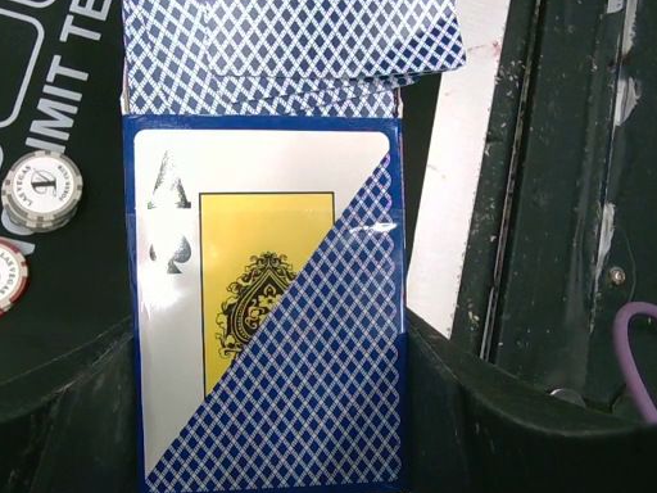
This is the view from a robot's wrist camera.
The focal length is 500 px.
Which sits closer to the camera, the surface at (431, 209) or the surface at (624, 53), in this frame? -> The surface at (431, 209), I think.
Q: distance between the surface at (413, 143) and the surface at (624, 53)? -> Around 186 mm, point to point.
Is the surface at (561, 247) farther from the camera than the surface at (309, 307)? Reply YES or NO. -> YES.
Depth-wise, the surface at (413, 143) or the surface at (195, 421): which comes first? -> The surface at (195, 421), I think.
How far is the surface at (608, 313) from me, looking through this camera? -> Estimated at 341 mm.
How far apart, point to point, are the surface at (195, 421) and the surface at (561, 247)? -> Around 302 mm.
